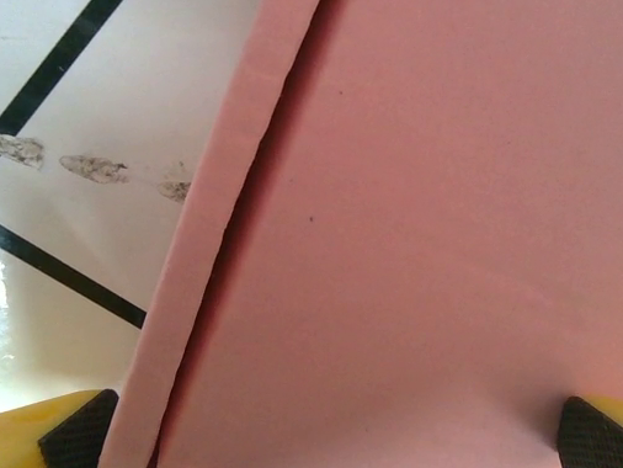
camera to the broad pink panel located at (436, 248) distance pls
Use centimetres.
Approximately 9.7 cm.

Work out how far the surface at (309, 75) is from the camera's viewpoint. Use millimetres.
Approximately 86 mm.

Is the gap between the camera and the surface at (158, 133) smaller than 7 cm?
No.

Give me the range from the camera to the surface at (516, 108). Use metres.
Approximately 0.101 m.

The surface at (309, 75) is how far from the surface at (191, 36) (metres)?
Approximately 0.026 m.

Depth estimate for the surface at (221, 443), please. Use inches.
Approximately 3.4 in.

